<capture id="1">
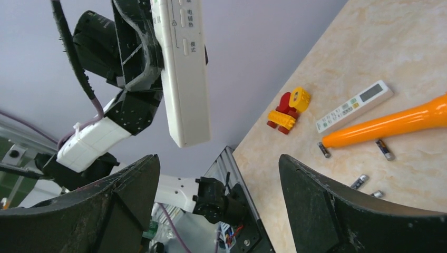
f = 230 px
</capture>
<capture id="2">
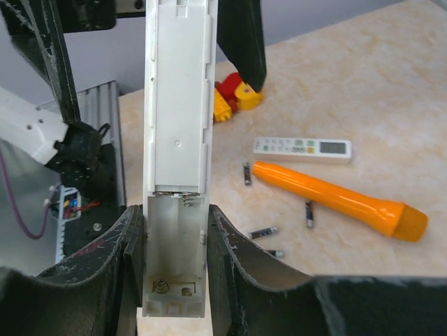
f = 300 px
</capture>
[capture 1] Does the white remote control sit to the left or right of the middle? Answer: right
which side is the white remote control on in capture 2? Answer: right
